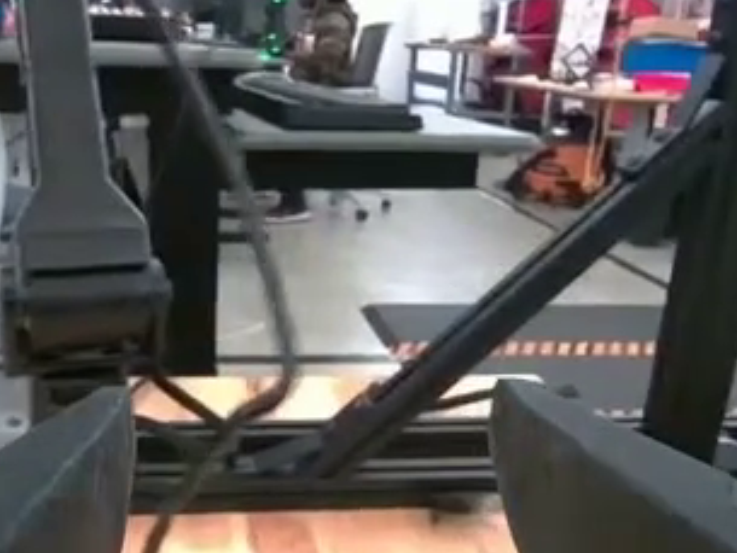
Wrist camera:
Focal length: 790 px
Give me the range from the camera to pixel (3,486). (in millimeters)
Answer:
67 millimeters.
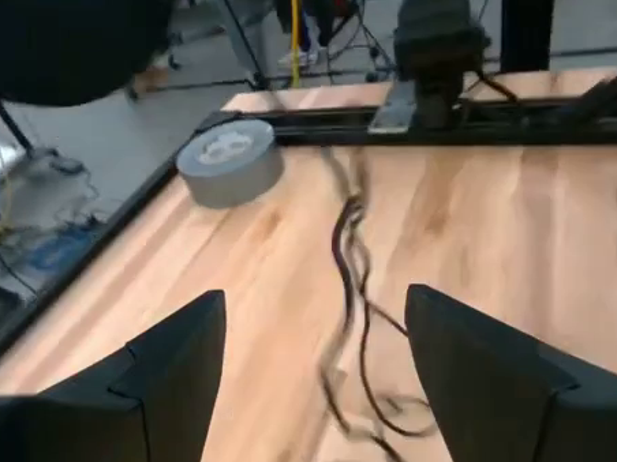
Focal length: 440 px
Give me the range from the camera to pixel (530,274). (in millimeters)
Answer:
378 millimeters.
